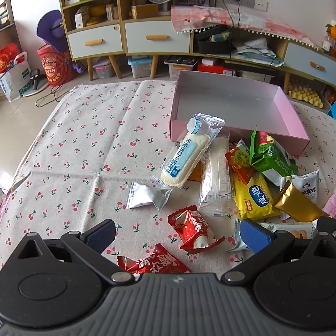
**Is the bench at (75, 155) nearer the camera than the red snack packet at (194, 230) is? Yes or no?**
no

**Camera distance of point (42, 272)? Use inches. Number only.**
2.1

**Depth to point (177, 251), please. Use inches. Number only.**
8.5

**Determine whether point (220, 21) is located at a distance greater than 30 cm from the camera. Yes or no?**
yes

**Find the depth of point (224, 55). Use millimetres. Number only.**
911

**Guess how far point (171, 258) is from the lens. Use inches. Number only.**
7.8

